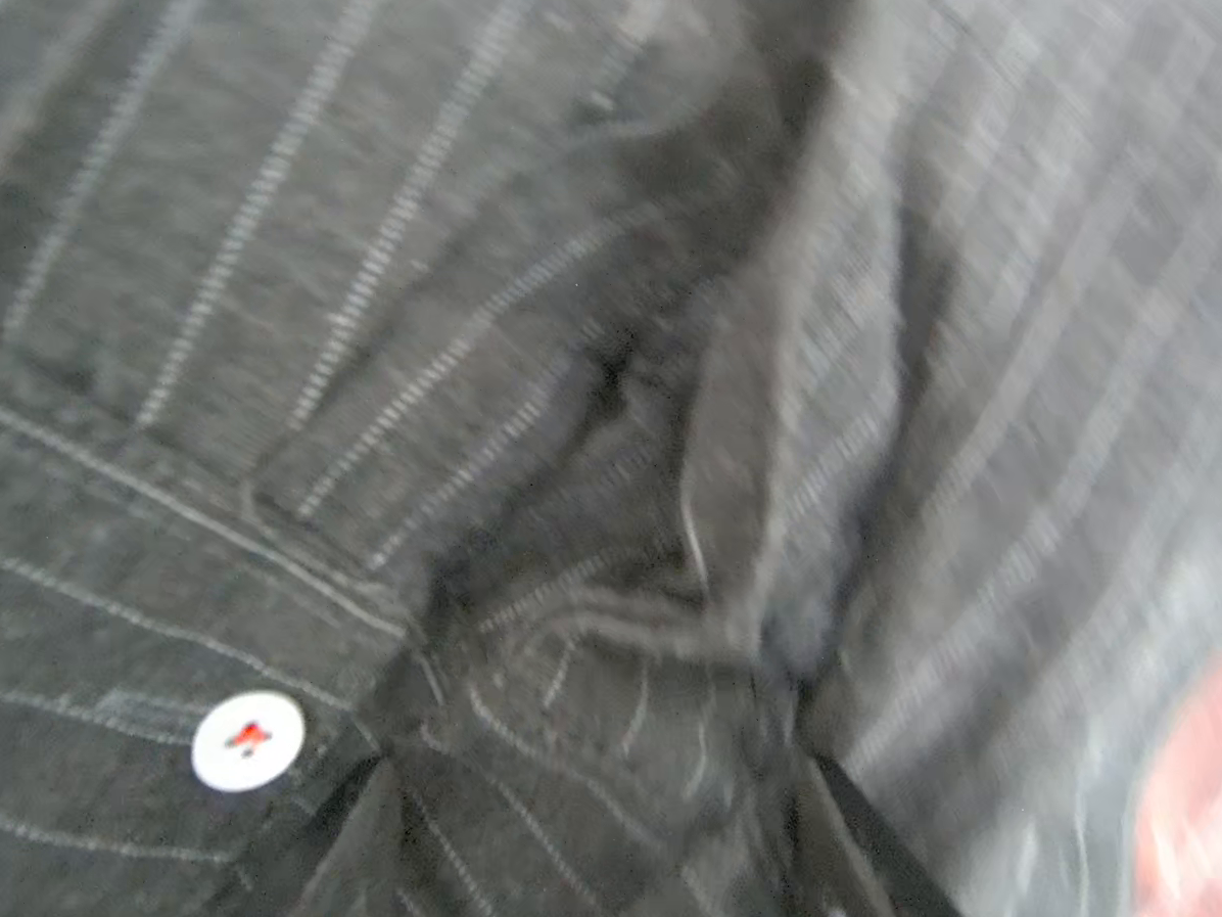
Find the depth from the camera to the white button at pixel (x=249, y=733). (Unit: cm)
8.5 cm
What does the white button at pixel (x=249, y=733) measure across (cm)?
1.3 cm
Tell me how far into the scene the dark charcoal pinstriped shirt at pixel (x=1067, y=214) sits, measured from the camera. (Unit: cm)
9.0 cm
